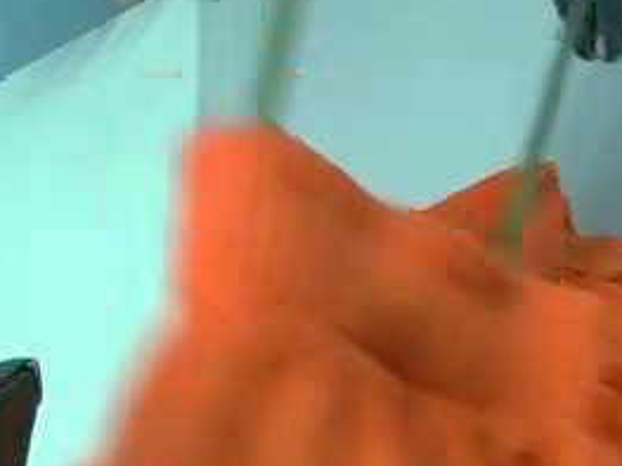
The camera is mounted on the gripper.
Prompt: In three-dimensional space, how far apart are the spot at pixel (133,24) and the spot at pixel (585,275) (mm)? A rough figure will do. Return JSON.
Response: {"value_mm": 533}

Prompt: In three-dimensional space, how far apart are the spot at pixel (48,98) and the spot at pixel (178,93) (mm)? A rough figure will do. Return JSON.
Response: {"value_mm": 161}

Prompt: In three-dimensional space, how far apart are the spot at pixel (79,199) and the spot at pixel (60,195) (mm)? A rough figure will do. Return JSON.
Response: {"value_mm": 26}

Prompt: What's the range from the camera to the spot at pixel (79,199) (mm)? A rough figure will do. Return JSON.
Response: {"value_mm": 627}

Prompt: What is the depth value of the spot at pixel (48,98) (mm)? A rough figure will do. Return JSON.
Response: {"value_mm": 764}

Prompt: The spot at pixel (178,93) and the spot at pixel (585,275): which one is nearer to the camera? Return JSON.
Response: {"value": "spot at pixel (585,275)"}

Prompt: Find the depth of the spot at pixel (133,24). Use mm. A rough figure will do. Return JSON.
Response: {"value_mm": 778}

